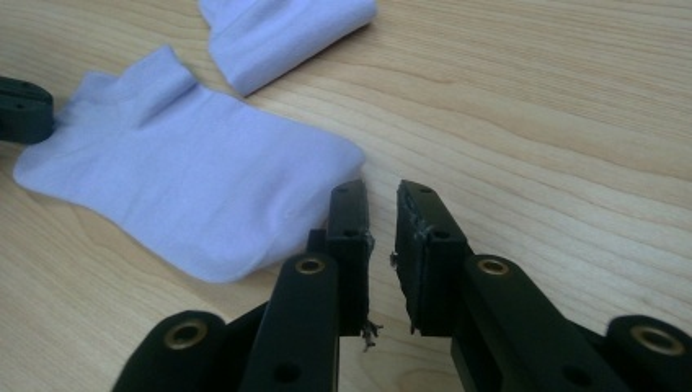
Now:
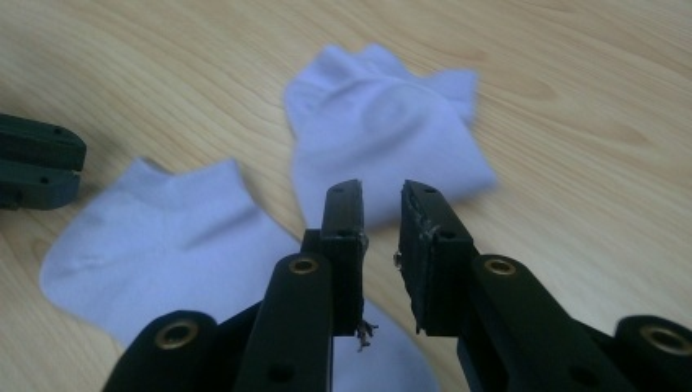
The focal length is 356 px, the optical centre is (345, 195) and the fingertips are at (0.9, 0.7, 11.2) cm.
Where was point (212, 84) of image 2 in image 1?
[139, 14]
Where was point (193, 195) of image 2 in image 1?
[139, 82]
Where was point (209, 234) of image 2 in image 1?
[157, 109]
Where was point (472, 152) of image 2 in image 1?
out of view
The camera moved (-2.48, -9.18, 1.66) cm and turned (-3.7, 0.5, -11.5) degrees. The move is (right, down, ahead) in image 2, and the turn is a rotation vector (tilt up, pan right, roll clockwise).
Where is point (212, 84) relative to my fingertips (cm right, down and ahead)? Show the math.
In image 1: (139, 14)
Lens distortion: small
With the camera's turn undone = (139, 14) rotated by (3.7, -0.5, 11.5) degrees = (171, -57)
Disparity in y = -57 − 84 = -141 px
Pixels from centre = -57 − 195 = -252 px
Depth = (focal length × move down − pixels from centre × move ahead) ÷ disparity = (356 × (-9.18) − (-252) × 1.66) ÷ (-141) = (-3268.08 − (-418.32)) ÷ (-141) = -2849.76 ÷ (-141) = 20.2 cm
Right of the camera = (x − centre x) × depth ÷ focal length = (212 − 345) × 20.2 ÷ 356 = -7.5 cm
Down from the camera = (y − centre y) × depth ÷ focal length = (84 − 195) × 20.2 ÷ 356 = -6.3 cm
Offset = (right, down, depth) − fingertips = (-7.5, -6.3, 20.2) − (0.9, 0.7, 11.2) = (-8.4, -7.0, 9.0) cm
Between the fingers? no
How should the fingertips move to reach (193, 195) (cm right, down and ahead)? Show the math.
In image 1: (139, 82)
Lens distortion: small
With the camera's turn undone = (139, 82) rotated by (3.7, -0.5, 11.5) degrees = (159, 15)
Disparity in y = 15 − 195 = -180 px
Pixels from centre = 15 − 195 = -180 px
Depth = (focal length × move down − pixels from centre × move ahead) ÷ disparity = (356 × (-9.18) − (-180) × 1.66) ÷ (-180) = (-3268.08 − (-298.8)) ÷ (-180) = -2969.28 ÷ (-180) = 16.5 cm
Right of the camera = (x − centre x) × depth ÷ focal length = (193 − 345) × 16.5 ÷ 356 = -7.0 cm
Down from the camera = (y − centre y) × depth ÷ focal length = (195 − 195) × 16.5 ÷ 356 = 0.0 cm
Offset = (right, down, depth) − fingertips = (-7.0, 0.0, 16.5) − (0.9, 0.7, 11.2) = (-7.9, -0.7, 5.3) cm
Between the fingers? no
